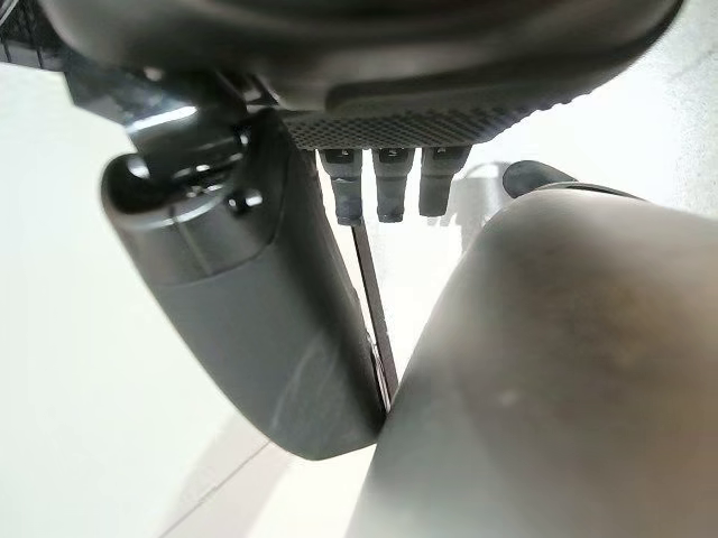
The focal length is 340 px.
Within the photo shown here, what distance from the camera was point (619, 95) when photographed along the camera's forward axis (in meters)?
0.525

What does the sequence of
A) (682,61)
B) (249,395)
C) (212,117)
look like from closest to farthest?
1. (212,117)
2. (249,395)
3. (682,61)

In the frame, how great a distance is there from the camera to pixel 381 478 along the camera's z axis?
73 mm

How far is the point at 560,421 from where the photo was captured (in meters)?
0.066

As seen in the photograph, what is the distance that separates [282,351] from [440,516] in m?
0.041

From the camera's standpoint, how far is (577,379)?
7.3 cm

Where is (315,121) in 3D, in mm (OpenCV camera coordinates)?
(-9, -32, 68)

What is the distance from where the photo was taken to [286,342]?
2.57 inches

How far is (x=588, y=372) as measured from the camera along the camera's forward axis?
7.3 cm

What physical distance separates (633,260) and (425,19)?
0.082 m

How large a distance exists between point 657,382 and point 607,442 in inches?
0.63

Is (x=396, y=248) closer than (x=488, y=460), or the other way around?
(x=488, y=460)

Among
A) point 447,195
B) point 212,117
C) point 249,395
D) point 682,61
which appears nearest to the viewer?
point 212,117

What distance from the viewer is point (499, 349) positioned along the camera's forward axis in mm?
83

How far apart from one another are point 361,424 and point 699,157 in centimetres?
68.8

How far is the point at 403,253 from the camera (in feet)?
2.338

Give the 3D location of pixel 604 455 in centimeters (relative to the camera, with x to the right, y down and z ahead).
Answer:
(4.5, 3.2, 6.2)

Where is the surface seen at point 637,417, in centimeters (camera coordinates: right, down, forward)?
(5.3, 2.6, 6.4)

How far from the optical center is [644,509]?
5.4 cm

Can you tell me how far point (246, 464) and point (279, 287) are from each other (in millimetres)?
440

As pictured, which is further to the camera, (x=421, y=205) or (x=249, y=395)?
(x=421, y=205)

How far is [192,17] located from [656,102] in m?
0.705
